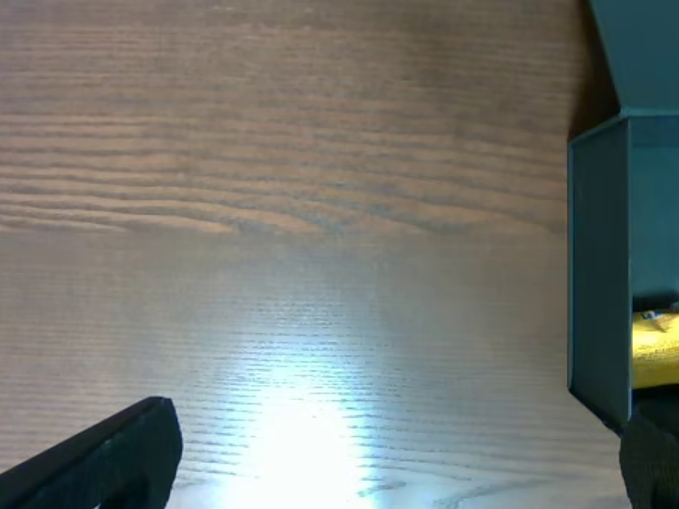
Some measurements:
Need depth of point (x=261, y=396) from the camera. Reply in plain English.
356 millimetres.
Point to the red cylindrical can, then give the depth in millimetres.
I don't see a red cylindrical can.
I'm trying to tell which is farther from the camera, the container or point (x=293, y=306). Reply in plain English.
Point (x=293, y=306), by depth.
